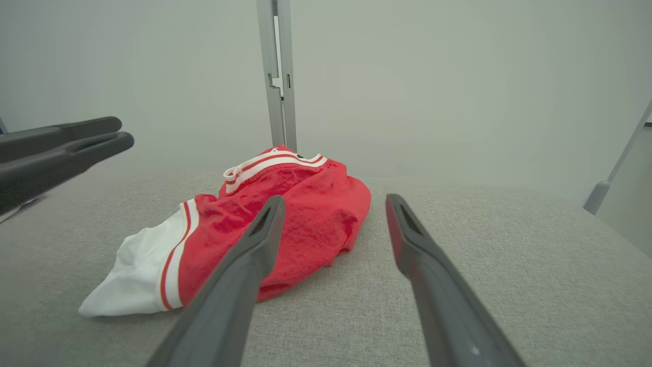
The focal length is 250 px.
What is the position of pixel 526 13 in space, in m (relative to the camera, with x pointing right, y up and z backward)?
(0.468, 0.396, -0.561)

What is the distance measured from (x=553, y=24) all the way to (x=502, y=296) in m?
0.692

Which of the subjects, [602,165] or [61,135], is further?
[602,165]

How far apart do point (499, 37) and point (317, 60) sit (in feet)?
1.470

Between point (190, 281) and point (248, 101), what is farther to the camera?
point (248, 101)

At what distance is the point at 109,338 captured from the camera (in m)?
0.194

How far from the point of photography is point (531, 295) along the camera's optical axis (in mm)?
233

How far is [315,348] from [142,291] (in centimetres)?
14.3

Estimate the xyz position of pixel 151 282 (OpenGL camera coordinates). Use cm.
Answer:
(-13.8, -7.8, -19.4)

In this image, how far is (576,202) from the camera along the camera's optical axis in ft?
2.512

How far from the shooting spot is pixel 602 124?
2.137ft

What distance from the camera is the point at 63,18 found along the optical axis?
0.658 metres

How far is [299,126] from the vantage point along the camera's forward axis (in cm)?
75.0

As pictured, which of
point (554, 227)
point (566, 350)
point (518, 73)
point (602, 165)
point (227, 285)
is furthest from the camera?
point (602, 165)

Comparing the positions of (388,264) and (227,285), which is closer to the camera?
(227,285)

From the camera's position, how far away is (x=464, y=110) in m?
0.680

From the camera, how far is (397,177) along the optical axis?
794mm

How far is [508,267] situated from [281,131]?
646 mm

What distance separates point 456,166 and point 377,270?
0.624 metres

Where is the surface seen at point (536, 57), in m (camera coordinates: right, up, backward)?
(0.519, 0.311, -0.600)

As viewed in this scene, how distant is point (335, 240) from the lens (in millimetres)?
235

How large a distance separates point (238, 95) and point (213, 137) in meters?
0.167

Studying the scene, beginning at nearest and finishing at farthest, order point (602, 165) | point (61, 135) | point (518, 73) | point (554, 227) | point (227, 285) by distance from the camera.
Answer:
point (227, 285) → point (61, 135) → point (554, 227) → point (518, 73) → point (602, 165)
